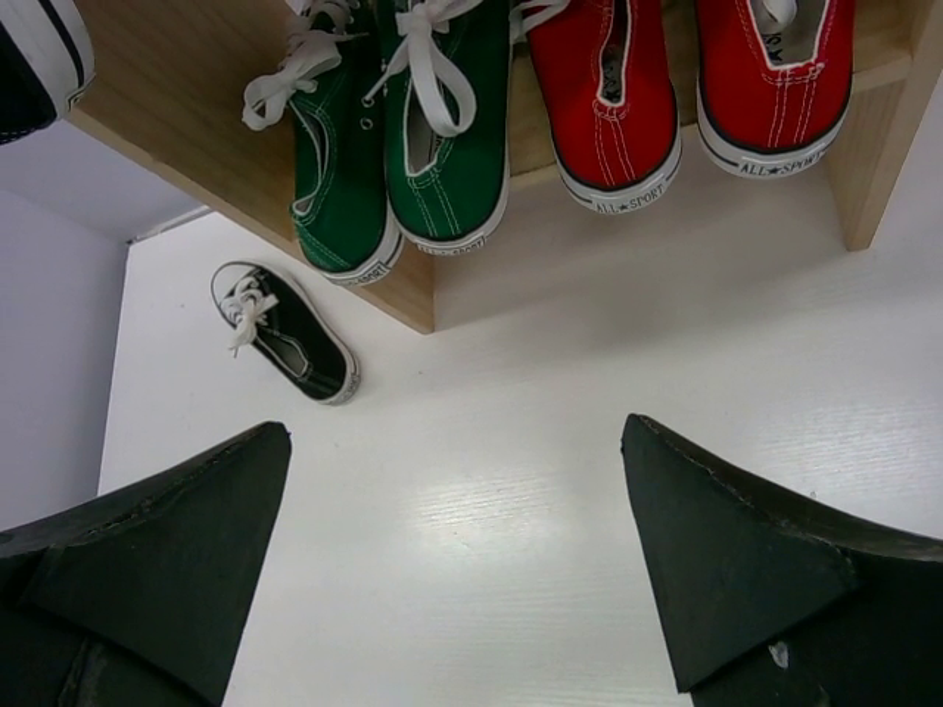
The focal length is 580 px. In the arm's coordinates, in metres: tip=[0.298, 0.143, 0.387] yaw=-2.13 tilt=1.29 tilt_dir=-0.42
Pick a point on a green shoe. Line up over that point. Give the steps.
Green shoe: pixel (447, 140)
Spot straight below the gripper: (673, 535)
Gap right in the image ≈ -0.040 m
Gap up in the image ≈ 0.165 m
Image right, in the arm's axes = (cos(yaw), sin(yaw)) = (cos(-2.13), sin(-2.13)) = (-0.531, -0.848)
Image up, in the arm's axes = (-sin(yaw), cos(yaw)) = (0.848, -0.531)
Move = gap right × image right + gap up × image up = -0.040 × (-0.531, -0.848) + 0.165 × (0.848, -0.531) = (0.161, -0.054) m
Goal = tip + move = (0.298, 0.143) + (0.161, -0.054) = (0.459, 0.089) m
Length of the move = √(0.161² + (-0.054)²) = 0.170 m
Lined up already (within 0.02 m)? 0.170 ≥ 0.02, so no
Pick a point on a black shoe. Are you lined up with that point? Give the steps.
Black shoe: pixel (47, 59)
Spot straight below the gripper: (673, 535)
Gap right in the image ≈ -0.129 m
Gap up in the image ≈ 0.135 m
Image right, in the arm's axes = (cos(yaw), sin(yaw)) = (cos(-2.13), sin(-2.13)) = (-0.531, -0.848)
Image up, in the arm's axes = (-sin(yaw), cos(yaw)) = (0.848, -0.531)
Move = gap right × image right + gap up × image up = -0.129 × (-0.531, -0.848) + 0.135 × (0.848, -0.531) = (0.183, 0.038) m
Goal = tip + move = (0.298, 0.143) + (0.183, 0.038) = (0.481, 0.181) m
Length of the move = √(0.183² + 0.038²) = 0.187 m
Lined up (within 0.02 m)? 0.187 ≥ 0.02, so no
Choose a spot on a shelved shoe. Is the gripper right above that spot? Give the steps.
Shelved shoe: pixel (600, 62)
Spot straight below the gripper: (673, 535)
Gap right in the image ≈ 0.034 m (measured parallel to the ground, though from here the point appears left of the landing spot)
Gap up in the image ≈ 0.196 m
Image right, in the arm's axes = (cos(yaw), sin(yaw)) = (cos(-2.13), sin(-2.13)) = (-0.531, -0.848)
Image up, in the arm's axes = (-sin(yaw), cos(yaw)) = (0.848, -0.531)
Move = gap right × image right + gap up × image up = 0.034 × (-0.531, -0.848) + 0.196 × (0.848, -0.531) = (0.148, -0.133) m
Goal = tip + move = (0.298, 0.143) + (0.148, -0.133) = (0.446, 0.010) m
Length of the move = √(0.148² + (-0.133)²) = 0.199 m
Lined up (within 0.02 m)? 0.199 ≥ 0.02, so no
